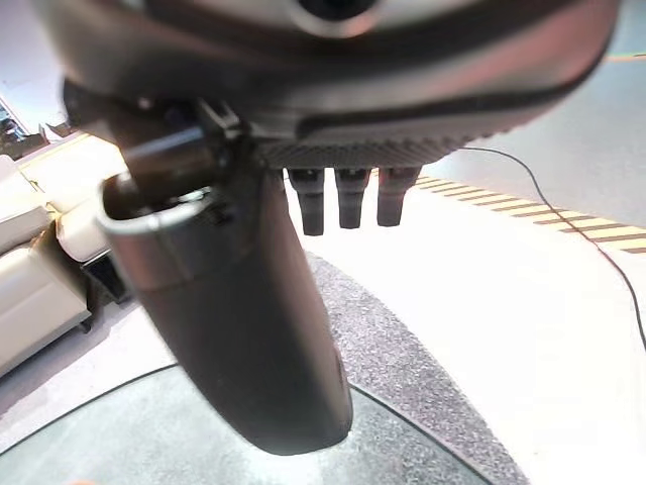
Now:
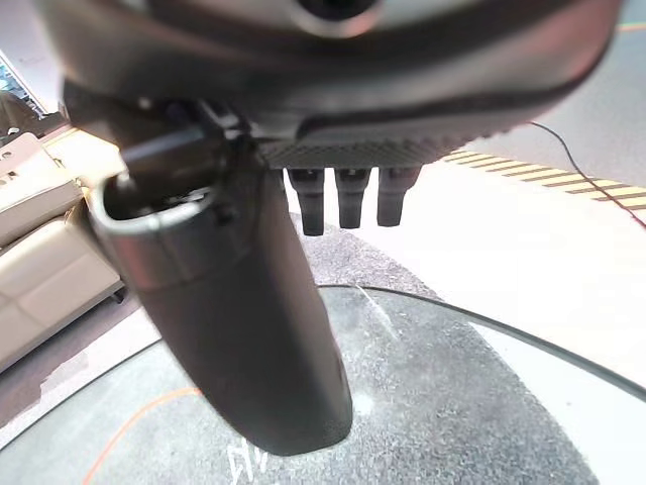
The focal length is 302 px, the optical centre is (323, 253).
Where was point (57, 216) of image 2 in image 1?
[21, 243]
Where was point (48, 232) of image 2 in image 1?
[10, 261]
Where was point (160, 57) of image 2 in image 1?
on the gripper
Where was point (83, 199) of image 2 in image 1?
[53, 224]
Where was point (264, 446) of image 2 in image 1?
on the gripper
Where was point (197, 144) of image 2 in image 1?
on the gripper
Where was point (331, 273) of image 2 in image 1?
hidden
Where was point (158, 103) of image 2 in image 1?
on the gripper
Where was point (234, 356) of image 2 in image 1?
on the gripper
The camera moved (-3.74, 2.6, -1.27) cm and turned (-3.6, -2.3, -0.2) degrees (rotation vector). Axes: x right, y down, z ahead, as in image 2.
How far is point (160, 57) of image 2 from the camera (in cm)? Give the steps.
In image 1: it moves with the camera, so can't triangulate
Estimated depth ≈ 4.8 cm
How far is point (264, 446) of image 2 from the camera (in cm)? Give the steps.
In image 1: it moves with the camera, so can't triangulate
Estimated depth ≈ 7.2 cm
